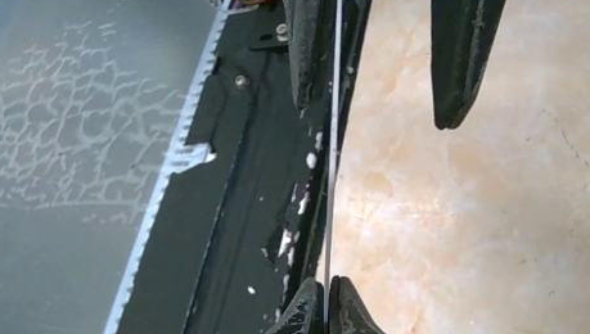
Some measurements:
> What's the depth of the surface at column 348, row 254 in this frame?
32.9 centimeters from the camera.
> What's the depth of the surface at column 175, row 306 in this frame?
35.9 centimeters from the camera.
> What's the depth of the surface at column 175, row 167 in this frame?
42.3 centimeters from the camera.
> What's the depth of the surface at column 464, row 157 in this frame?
32.9 centimeters from the camera.
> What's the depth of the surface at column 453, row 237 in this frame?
30.6 centimeters from the camera.
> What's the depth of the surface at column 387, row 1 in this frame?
42.7 centimeters from the camera.
